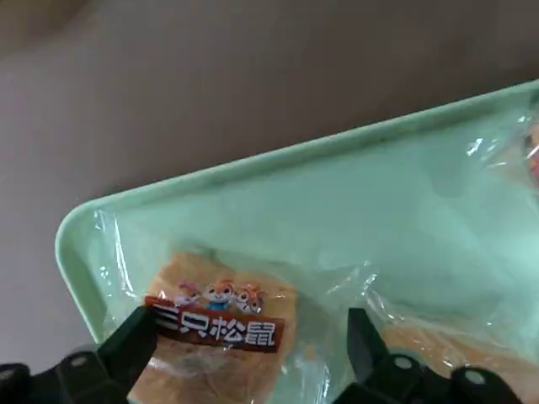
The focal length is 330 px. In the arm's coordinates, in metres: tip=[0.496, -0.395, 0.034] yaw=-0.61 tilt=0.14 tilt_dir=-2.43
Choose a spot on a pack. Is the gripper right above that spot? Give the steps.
Pack: pixel (221, 324)
Spot straight below the gripper: (253, 312)
Offset right in the image ≈ -0.013 m
Offset up in the image ≈ 0.002 m
Image right, in the arm's axes = (cos(yaw), sin(yaw)) = (cos(-0.61), sin(-0.61)) = (0.820, -0.573)
Image up, in the arm's axes = (-sin(yaw), cos(yaw)) = (0.573, 0.820)
Move = offset right × image right + offset up × image up = -0.013 × (0.820, -0.573) + 0.002 × (0.573, 0.820) = (-0.010, 0.009) m
Goal = tip + move = (0.496, -0.395) + (-0.010, 0.009) = (0.486, -0.386) m
Distance to move = √((-0.010)² + 0.009²) = 0.013 m
Lined up (within 0.02 m)? 0.013 < 0.02, so yes
